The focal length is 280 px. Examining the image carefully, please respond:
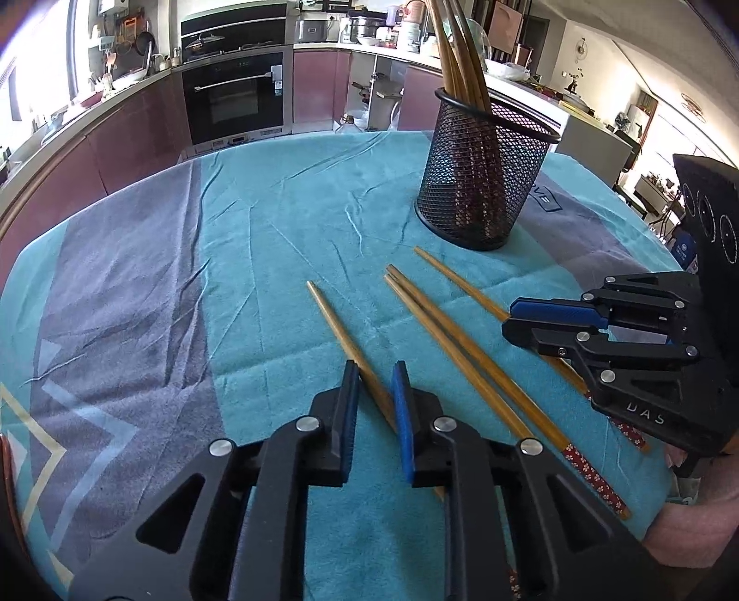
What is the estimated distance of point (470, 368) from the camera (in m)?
0.131

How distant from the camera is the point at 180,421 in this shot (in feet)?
0.322

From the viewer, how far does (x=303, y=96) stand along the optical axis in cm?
172.4

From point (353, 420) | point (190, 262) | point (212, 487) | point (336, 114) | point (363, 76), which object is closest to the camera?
point (212, 487)

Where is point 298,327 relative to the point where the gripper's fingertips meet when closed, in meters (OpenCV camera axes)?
(-0.036, -0.020, 0.007)

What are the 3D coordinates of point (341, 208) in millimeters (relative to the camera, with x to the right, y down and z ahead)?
(-23, -65, 200)

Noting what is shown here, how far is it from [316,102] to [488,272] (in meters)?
2.275

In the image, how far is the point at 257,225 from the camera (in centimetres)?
18.0

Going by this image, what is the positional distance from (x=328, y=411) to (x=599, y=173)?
3.572ft

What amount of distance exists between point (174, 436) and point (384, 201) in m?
0.206

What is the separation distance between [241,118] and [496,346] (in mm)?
2293

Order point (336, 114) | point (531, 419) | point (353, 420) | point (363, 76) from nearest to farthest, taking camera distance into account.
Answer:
point (353, 420) → point (531, 419) → point (363, 76) → point (336, 114)

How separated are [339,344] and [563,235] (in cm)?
23.4

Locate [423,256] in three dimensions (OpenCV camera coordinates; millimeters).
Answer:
(33, -26, 179)

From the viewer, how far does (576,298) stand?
17.2cm

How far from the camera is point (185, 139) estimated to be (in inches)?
60.56

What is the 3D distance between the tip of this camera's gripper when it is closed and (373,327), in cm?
2.4

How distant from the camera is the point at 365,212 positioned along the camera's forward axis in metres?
0.201

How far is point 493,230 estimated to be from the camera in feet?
0.592

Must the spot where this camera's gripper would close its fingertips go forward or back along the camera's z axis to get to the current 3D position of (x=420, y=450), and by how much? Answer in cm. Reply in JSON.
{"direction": "back", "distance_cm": 6.0}

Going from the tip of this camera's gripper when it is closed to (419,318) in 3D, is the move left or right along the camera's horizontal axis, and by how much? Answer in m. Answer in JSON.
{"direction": "right", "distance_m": 0.025}

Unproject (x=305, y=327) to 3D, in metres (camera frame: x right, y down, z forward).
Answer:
(-0.033, 0.015, 0.138)

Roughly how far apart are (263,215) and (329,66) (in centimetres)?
217.8

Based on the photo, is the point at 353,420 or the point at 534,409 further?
the point at 534,409

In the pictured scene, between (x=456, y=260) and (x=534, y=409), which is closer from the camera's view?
(x=534, y=409)

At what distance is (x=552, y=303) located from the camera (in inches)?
5.23
